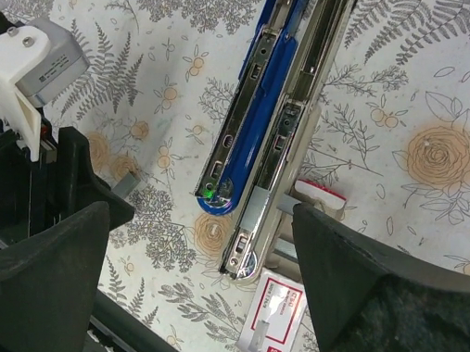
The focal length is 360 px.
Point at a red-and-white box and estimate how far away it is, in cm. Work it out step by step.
Location: (275, 320)
Edges: (249, 311), (297, 328)
Size in pixels = sqrt((297 - 249)**2 + (328 - 311)**2) = 51 px
Actual size ~ 3.6 cm
Depth = focal length * actual size / size in pixels = 360 * 3.6 / 51 = 25.4 cm
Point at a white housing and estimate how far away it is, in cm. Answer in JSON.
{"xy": [13, 60], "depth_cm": 18.8}
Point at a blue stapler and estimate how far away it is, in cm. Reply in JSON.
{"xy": [259, 106], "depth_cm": 27.9}
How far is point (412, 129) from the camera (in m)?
0.250
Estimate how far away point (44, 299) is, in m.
0.089
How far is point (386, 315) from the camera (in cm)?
7.2
